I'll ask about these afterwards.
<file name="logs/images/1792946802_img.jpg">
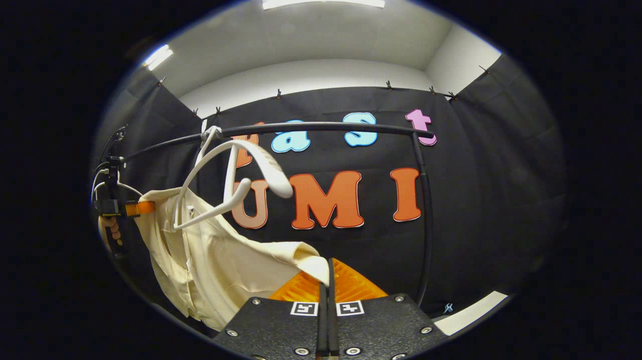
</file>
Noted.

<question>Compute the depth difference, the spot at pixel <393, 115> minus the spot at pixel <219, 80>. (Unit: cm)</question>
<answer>about -48.3 cm</answer>
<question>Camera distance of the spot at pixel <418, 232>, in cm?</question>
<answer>about 74.6 cm</answer>
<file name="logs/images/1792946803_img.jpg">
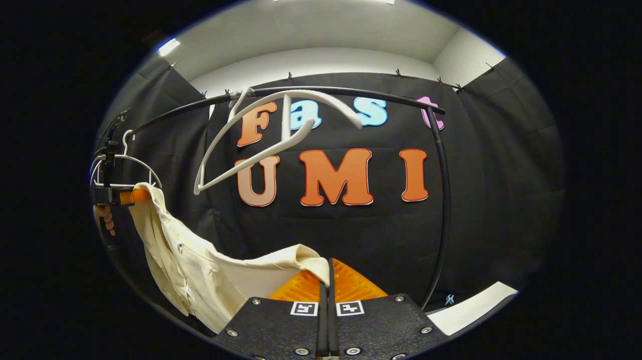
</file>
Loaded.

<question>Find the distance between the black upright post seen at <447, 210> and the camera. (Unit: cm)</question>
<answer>about 25.6 cm</answer>
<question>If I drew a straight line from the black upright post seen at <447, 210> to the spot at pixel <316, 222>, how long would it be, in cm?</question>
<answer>about 71.4 cm</answer>
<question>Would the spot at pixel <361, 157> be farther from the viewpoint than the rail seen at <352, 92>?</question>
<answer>yes</answer>
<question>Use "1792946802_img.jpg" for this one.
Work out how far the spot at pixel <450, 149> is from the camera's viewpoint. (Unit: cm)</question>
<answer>about 79.4 cm</answer>
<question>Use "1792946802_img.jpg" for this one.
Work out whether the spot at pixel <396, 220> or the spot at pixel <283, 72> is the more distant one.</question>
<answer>the spot at pixel <283, 72></answer>
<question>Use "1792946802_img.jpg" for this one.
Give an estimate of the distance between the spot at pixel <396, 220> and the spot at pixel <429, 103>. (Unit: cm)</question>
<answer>about 103.3 cm</answer>
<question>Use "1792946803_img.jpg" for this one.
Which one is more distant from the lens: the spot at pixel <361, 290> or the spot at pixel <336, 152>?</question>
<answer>the spot at pixel <336, 152></answer>
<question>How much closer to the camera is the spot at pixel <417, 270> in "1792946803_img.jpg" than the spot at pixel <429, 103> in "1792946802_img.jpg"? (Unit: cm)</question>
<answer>13.7 cm</answer>
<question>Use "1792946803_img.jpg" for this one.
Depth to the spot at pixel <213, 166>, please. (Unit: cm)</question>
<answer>about 100.1 cm</answer>
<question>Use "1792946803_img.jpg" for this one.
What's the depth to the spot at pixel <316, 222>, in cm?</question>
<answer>about 88.3 cm</answer>
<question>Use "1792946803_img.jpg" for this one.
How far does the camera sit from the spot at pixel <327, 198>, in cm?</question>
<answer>about 87.0 cm</answer>
